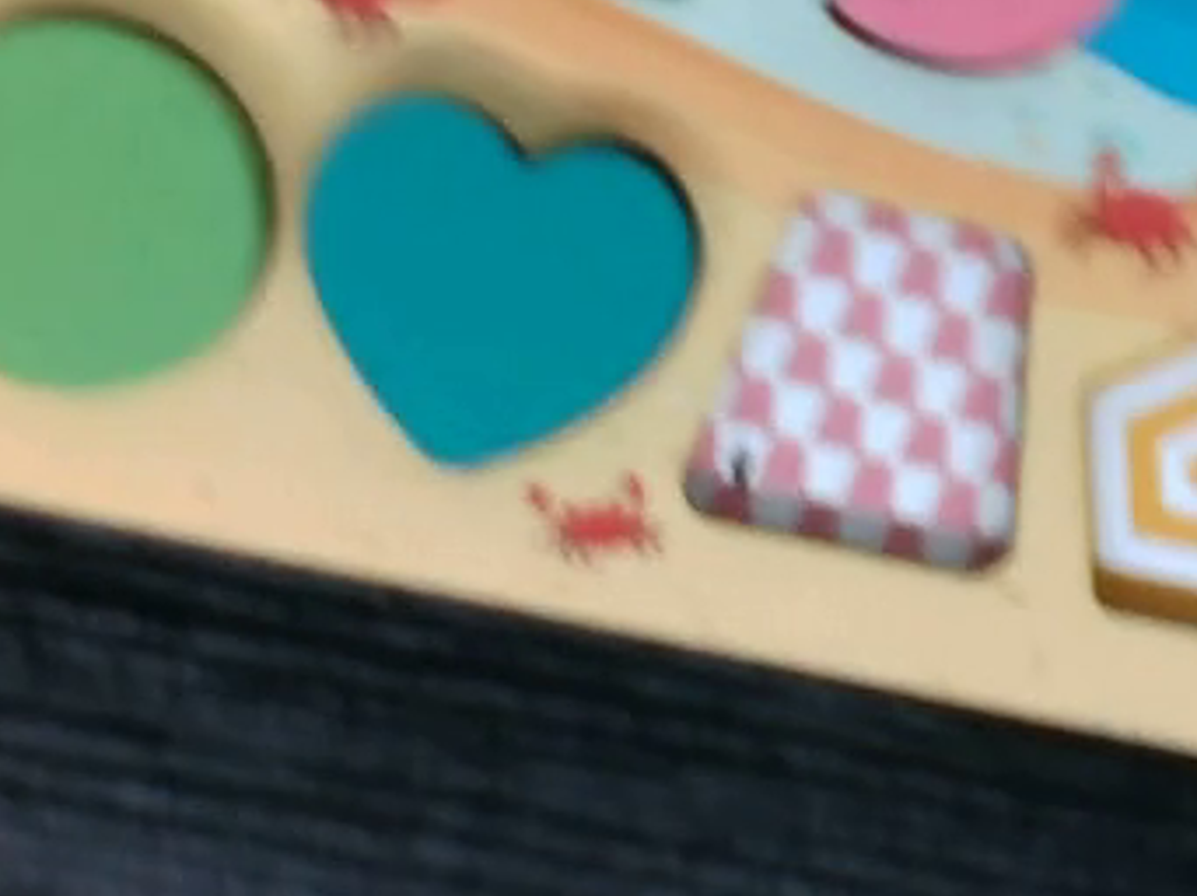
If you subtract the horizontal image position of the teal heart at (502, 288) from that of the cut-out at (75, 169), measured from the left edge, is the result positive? no
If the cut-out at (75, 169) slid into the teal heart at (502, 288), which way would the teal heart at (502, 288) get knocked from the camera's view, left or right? right
